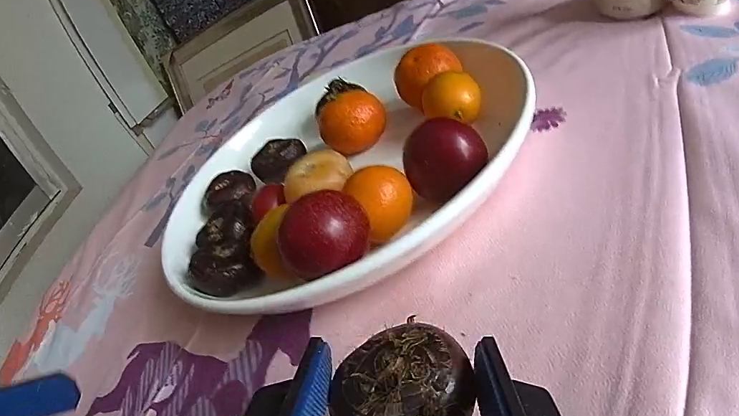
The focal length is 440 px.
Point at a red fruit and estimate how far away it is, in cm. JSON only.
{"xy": [323, 232], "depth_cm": 16.7}
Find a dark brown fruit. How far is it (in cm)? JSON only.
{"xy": [402, 398], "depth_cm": 10.5}
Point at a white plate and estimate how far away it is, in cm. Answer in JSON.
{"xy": [502, 74], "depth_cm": 25.4}
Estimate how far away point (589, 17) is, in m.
0.320
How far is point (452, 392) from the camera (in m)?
0.107
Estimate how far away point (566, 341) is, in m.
0.147
